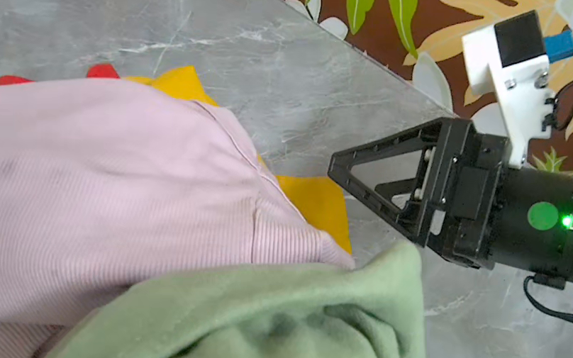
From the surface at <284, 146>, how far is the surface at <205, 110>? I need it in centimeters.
23.8
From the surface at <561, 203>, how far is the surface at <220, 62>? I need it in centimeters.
40.0
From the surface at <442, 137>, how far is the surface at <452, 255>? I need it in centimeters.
6.1
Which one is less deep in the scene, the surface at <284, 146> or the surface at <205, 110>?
surface at <205, 110>
